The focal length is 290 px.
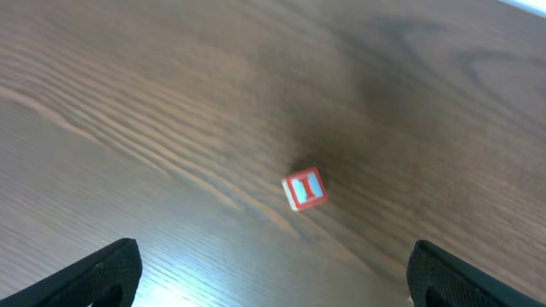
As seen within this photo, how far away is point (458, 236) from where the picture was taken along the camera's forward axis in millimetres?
282

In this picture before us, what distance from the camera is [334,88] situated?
312 millimetres

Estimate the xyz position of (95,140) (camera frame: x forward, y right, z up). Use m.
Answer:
(0.290, -0.177, 0.013)

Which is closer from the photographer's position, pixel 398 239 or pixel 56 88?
pixel 398 239

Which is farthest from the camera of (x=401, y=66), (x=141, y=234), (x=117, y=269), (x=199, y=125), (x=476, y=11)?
(x=476, y=11)

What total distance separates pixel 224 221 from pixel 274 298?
3.24 inches

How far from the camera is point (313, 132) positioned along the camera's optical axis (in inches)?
11.80

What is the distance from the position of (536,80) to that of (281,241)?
1.088 ft

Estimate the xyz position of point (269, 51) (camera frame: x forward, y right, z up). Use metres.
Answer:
(0.318, -0.004, 0.111)

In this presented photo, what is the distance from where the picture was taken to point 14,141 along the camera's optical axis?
0.941ft

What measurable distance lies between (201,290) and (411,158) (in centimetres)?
23.9

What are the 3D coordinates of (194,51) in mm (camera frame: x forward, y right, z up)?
(315, -84, 110)

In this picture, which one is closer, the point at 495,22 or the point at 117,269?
the point at 117,269

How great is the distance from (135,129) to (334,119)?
20.3cm

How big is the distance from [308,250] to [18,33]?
1.250 ft

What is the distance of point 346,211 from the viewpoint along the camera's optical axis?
283 millimetres

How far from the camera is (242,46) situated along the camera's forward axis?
1.045ft

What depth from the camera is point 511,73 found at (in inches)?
12.76

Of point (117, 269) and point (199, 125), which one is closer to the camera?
point (117, 269)

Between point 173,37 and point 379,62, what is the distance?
0.746ft

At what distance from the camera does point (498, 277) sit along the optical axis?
275 mm

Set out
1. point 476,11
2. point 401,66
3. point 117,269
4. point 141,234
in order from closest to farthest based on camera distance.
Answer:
point 117,269 < point 141,234 < point 401,66 < point 476,11

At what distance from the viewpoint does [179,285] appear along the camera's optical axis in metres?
0.263
